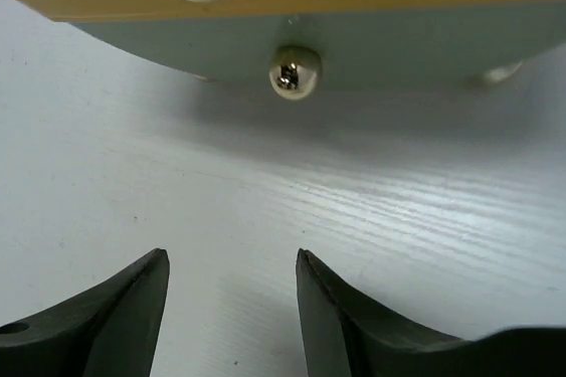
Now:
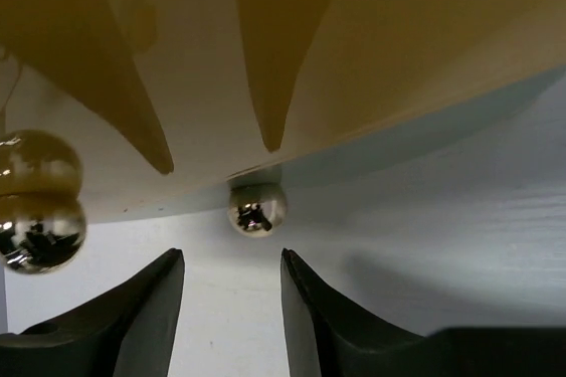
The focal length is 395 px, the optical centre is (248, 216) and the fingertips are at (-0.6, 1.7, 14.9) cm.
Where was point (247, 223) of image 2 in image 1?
[284, 80]
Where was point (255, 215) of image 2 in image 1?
[294, 76]
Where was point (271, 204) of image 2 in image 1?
[311, 72]
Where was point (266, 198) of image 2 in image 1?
[309, 65]
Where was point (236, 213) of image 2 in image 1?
[279, 72]
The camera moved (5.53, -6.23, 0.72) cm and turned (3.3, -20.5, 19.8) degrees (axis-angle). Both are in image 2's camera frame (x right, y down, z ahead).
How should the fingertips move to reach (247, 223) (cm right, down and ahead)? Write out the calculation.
Same point in image 1: (284, 80)
Lens distortion: small
Without the rotation = (284, 80) rotated by (-3.3, 20.5, -19.8) degrees = (383, 66)
Disparity in y = 66 - 223 = -157 px
Pixels from centre = 66 - 216 = -150 px
Depth = (focal length × move down - pixels from centre × move ahead) / disparity = (395 × (-6.23) - (-150) × 0.72) / (-157) = (-2460.85 - (-108)) / (-157) = -2352.85 / (-157) = 15.0 cm
Right of the camera = (x - centre x) × depth / focal length = (247 - 248) × 15.0 / 395 = 0.0 cm
Down from the camera = (y - centre y) × depth / focal length = (223 - 216) × 15.0 / 395 = 0.3 cm
Offset = (right, down, depth) - fingertips = (0.0, 0.3, 15.0) - (-0.6, 1.7, 14.9) = (0.6, -1.4, 0.1) cm
Would closing now pinch that exact spot? maybe
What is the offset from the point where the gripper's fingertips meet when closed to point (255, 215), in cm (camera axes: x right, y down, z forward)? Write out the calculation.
Same point in image 1: (294, 76)
Lens distortion: small
Without the rotation = (294, 76) rotated by (-3.3, 20.5, -19.8) degrees = (392, 57)
Disparity in y = 57 - 215 = -158 px
Pixels from centre = 57 - 216 = -159 px
Depth = (focal length × move down - pixels from centre × move ahead) / disparity = (395 × (-6.23) - (-159) × 0.72) / (-158) = (-2460.85 - (-114.48)) / (-158) = -2346.37 / (-158) = 14.9 cm
Right of the camera = (x - centre x) × depth / focal length = (255 - 248) × 14.9 / 395 = 0.3 cm
Down from the camera = (y - centre y) × depth / focal length = (215 - 216) × 14.9 / 395 = 0.0 cm
Offset = (right, down, depth) - fingertips = (0.3, 0.0, 14.9) - (-0.6, 1.7, 14.9) = (0.9, -1.7, 0.0) cm
Would closing now pinch that exact spot? maybe
